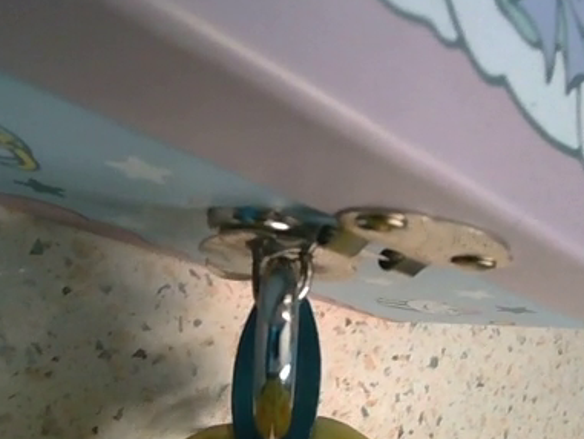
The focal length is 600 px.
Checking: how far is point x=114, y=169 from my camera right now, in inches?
2.4 in

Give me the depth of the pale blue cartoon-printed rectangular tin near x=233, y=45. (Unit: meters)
0.034 m

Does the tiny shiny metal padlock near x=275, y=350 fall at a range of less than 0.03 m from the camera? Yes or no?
no

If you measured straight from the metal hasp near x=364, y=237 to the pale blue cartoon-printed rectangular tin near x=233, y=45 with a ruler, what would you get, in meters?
0.032 m

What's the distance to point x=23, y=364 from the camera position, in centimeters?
9.4 cm

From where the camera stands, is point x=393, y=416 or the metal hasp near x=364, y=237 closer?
the metal hasp near x=364, y=237

